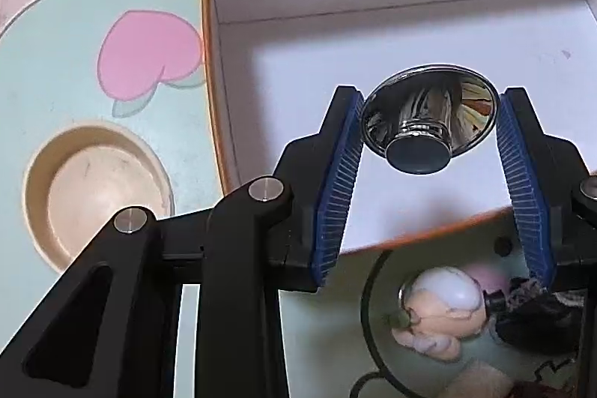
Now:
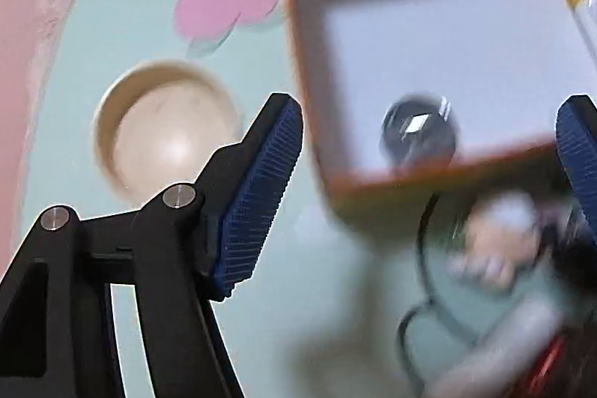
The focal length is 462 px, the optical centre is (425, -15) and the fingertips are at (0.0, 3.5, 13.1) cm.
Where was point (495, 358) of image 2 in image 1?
out of view
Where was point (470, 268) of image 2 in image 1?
[416, 340]
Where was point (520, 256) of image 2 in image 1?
[465, 333]
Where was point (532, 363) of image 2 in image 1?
out of view
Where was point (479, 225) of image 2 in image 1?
[423, 299]
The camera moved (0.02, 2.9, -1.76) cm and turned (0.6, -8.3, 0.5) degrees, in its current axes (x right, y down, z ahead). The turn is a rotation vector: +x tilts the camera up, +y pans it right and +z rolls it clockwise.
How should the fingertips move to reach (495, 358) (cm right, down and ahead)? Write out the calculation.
Match in image 1: out of view, so can't triangulate
Depth by eye ≈ 13.0 cm
Right of the camera ≈ 2.6 cm
Down from the camera ≈ 14.0 cm
From the fingertips = (right, down, depth) − fingertips = (2.6, 14.0, 13.0) − (0.0, 3.5, 13.1) = (2.6, 10.5, -0.1) cm
Would closing now pinch that exact spot? no
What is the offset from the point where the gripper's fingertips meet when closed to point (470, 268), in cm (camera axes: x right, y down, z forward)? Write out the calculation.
Match in image 1: (416, 340)
Lens distortion: too large to triangulate
Depth by eye ≈ 15.1 cm
Right of the camera ≈ 1.7 cm
Down from the camera ≈ 10.8 cm
From the fingertips = (right, down, depth) − fingertips = (1.7, 10.8, 15.1) − (0.0, 3.5, 13.1) = (1.7, 7.3, 2.0) cm
Would closing now pinch that exact spot? no
